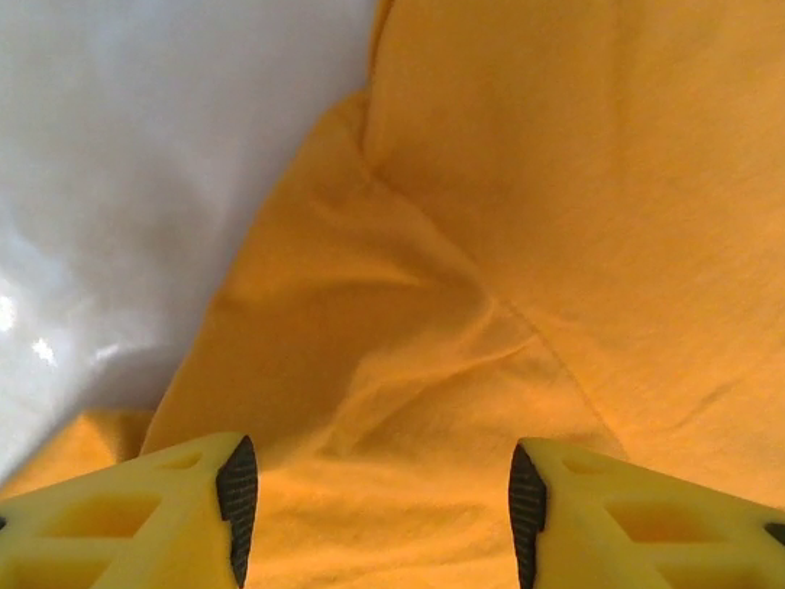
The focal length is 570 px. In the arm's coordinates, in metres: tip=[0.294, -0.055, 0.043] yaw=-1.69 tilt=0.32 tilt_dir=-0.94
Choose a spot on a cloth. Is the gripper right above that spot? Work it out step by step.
Cloth: at (569, 227)
Going straight down, the gripper lands at: (355, 393)
Offset right in the image ≈ 0.050 m
Offset up in the image ≈ 0.031 m
Image right, in the arm's axes = (cos(yaw), sin(yaw)) = (cos(-1.69), sin(-1.69)) = (-0.119, -0.993)
Image up, in the arm's axes = (-sin(yaw), cos(yaw)) = (0.993, -0.119)
Move = offset right × image right + offset up × image up = 0.050 × (-0.119, -0.993) + 0.031 × (0.993, -0.119) = (0.025, -0.053) m
Target = tip + move = (0.294, -0.055) + (0.025, -0.053) = (0.319, -0.108) m
Length of the move = √(0.025² + (-0.053)²) = 0.059 m
Lined up (within 0.02 m)? 0.059 ≥ 0.02, so no
